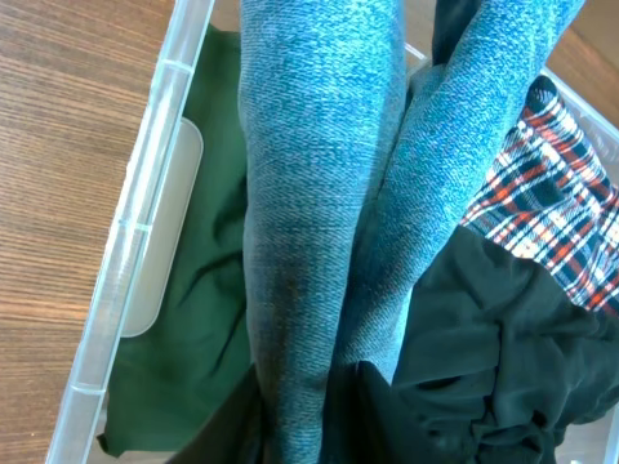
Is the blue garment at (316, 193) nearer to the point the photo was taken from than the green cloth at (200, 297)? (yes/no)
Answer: yes
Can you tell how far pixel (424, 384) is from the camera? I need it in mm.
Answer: 231 mm
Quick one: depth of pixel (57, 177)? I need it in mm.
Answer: 230 mm
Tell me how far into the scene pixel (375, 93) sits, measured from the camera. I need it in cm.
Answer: 7.9 cm
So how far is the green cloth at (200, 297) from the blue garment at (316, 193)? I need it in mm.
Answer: 140 mm
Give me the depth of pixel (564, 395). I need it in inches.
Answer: 9.5 in
